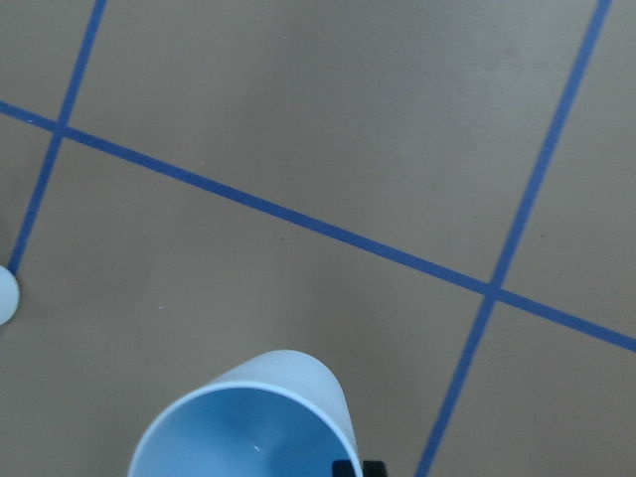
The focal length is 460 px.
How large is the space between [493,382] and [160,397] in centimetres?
28.2

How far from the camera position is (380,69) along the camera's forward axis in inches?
14.78

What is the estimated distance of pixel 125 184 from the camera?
39.7 cm

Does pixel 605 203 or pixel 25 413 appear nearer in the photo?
pixel 605 203

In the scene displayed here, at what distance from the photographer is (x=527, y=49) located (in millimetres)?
365

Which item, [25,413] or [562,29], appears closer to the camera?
[562,29]

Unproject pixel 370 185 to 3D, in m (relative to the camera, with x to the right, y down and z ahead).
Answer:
(0.043, -0.043, 0.379)

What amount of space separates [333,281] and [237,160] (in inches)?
5.15

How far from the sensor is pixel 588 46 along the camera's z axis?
36.0cm

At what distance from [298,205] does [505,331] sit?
198mm

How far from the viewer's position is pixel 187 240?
1.290ft

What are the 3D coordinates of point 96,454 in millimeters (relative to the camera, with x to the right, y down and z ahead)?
(-196, 193, 405)

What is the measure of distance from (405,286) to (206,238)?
17.3cm

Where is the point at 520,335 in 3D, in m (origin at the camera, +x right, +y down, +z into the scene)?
(0.163, 0.080, 0.370)

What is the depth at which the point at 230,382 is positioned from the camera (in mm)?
170

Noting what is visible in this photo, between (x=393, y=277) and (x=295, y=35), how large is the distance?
0.217m

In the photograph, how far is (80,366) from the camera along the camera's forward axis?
405 millimetres

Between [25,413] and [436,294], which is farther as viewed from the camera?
[25,413]

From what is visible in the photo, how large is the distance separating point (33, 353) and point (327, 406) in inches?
13.98

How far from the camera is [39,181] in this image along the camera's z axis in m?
0.405

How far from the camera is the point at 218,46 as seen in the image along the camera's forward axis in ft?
1.271
